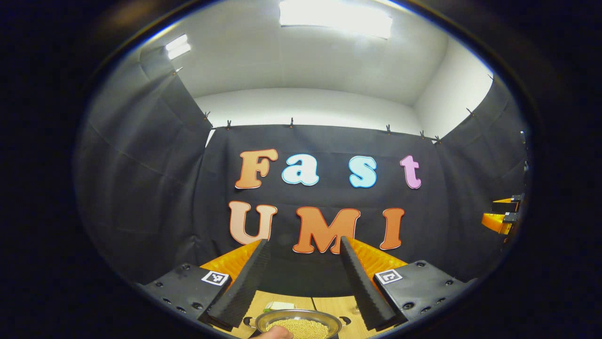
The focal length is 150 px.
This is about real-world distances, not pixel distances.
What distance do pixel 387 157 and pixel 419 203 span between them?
41.5cm

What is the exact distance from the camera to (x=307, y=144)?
103.1cm

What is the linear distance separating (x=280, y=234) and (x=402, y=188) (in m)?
0.797

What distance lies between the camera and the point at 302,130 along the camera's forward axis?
1.116 meters

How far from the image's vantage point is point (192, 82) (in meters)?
1.882

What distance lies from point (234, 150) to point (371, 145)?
39.98 inches

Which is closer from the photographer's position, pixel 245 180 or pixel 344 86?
pixel 245 180

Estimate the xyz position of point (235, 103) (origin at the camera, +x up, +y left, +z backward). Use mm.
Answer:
(1469, 1258, -2465)

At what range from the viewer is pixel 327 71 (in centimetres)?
205.4

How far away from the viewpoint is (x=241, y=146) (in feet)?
3.559

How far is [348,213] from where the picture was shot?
75.0cm

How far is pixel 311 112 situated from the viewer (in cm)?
236.2

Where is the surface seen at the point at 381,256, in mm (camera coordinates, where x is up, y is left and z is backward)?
(-78, -64, -87)

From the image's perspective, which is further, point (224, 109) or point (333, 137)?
point (224, 109)

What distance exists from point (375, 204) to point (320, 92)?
2.581 meters

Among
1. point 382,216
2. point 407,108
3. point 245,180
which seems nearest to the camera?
point 382,216

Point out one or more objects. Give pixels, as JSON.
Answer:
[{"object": "pot", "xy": [297, 324]}]

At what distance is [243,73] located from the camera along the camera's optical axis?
6.678 ft
